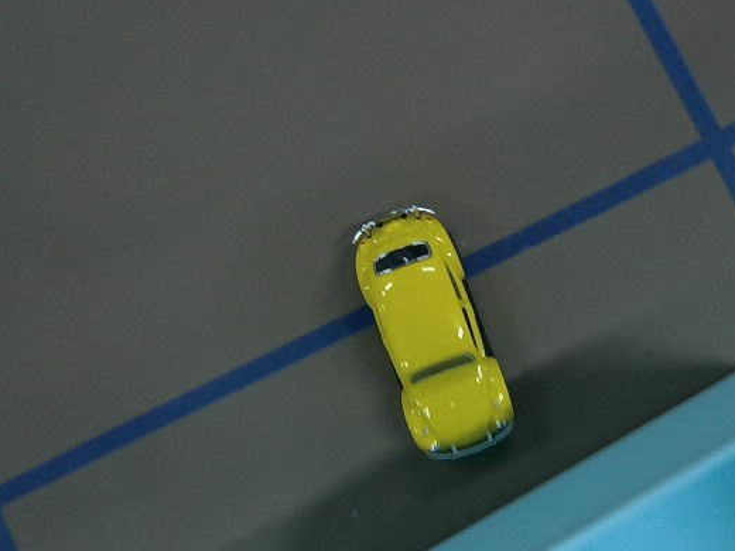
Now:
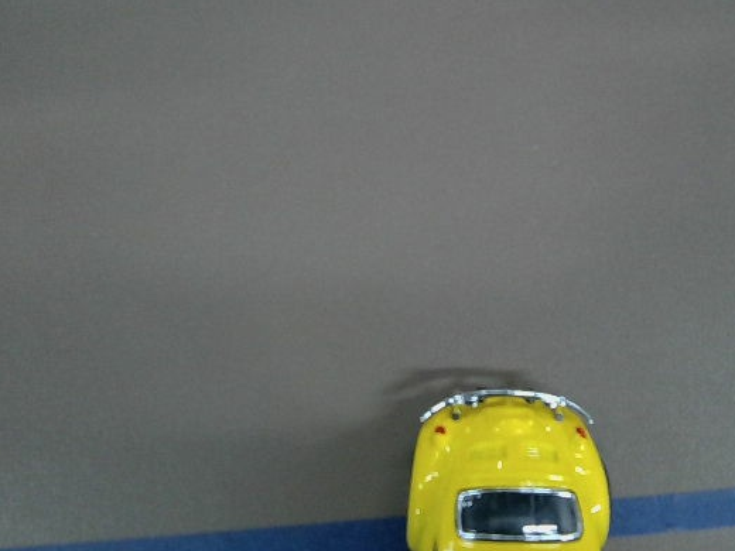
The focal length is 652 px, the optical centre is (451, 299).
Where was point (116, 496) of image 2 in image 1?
[244, 344]
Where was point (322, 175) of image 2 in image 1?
[283, 148]
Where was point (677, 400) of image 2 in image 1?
[504, 188]
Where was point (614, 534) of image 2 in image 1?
[498, 268]
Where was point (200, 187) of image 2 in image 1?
[226, 178]
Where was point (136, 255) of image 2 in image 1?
[209, 223]
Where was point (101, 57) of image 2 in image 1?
[156, 134]
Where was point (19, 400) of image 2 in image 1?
[180, 315]
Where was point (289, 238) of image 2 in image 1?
[278, 185]
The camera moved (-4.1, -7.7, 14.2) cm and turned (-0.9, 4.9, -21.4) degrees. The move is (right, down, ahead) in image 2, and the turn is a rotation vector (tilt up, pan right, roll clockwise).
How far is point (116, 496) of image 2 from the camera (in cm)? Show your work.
Match in image 1: (244, 344)
Lens distortion: small
With the camera's turn undone = (244, 344) rotated by (0.9, -4.9, 21.4) degrees = (182, 244)
Shift in y = 244 - 496 = -252 px
Pixels from centre = 244 - 299 = -55 px
Depth = (focal length · move down - pixels from centre · move ahead) / shift = (652 · (-7.7) - (-55) · 14.2) / (-252) = (-5020.4 - (-781)) / (-252) = -4239.4 / (-252) = 16.8 cm
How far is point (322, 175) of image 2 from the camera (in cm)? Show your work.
Match in image 1: (283, 148)
Lens distortion: small
With the camera's turn undone = (283, 148) rotated by (0.9, -4.9, 21.4) degrees = (294, 71)
Shift in y = 71 - 175 = -104 px
Pixels from centre = 71 - 299 = -228 px
Depth = (focal length · move down - pixels from centre · move ahead) / shift = (652 · (-7.7) - (-228) · 14.2) / (-104) = (-5020.4 - (-3237.6)) / (-104) = -1782.8 / (-104) = 17.1 cm
